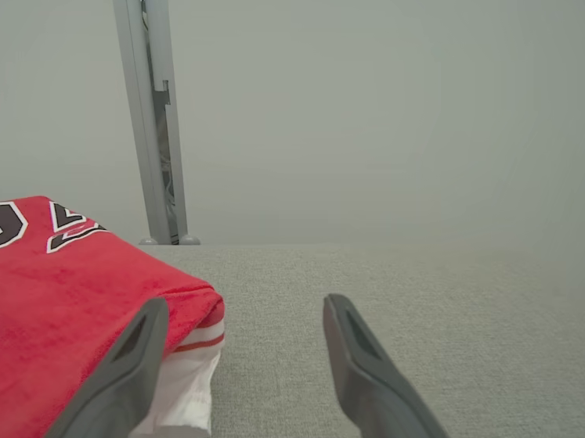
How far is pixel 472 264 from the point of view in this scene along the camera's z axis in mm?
395

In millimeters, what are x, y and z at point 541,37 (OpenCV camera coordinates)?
(363, -265, 651)

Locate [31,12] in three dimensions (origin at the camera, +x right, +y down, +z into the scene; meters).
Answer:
(-0.366, -0.292, 0.534)

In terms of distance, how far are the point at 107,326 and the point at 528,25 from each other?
0.72 m

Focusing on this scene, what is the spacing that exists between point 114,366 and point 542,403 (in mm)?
249

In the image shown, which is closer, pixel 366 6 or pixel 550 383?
pixel 550 383

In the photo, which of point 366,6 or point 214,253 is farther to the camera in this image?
point 366,6

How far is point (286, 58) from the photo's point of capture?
2.022 ft

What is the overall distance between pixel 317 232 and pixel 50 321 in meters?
0.60

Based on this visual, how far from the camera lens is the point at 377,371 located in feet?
0.25

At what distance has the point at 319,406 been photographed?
0.21m

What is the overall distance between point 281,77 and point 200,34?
0.13m

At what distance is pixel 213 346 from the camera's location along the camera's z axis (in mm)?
178

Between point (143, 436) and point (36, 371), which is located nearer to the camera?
point (36, 371)

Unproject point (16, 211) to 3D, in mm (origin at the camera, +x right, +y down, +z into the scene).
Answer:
(-170, -6, 220)

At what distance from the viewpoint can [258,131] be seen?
0.65m

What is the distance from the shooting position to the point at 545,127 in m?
0.70

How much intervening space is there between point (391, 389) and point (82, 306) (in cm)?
14.0

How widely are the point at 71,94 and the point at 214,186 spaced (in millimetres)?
261

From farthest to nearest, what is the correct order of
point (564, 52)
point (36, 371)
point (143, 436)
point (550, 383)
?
point (564, 52) > point (550, 383) > point (143, 436) > point (36, 371)

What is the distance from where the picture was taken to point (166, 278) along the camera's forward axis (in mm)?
174

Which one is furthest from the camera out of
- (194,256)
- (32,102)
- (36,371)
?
(32,102)

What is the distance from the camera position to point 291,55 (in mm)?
617
